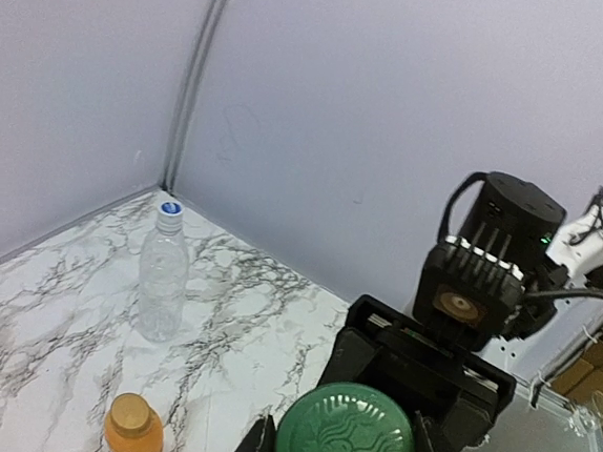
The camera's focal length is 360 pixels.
Prompt: If objects are stored in an array ordered by image column, with index 0 at the left, which gets the last index: the orange juice bottle at [132, 444] or the dark green cap at [346, 444]?
Response: the dark green cap

Prompt: Which of the dark green cap at [346, 444] or the orange juice bottle at [132, 444] does not have the other one to its right, from the camera's view?
Response: the dark green cap

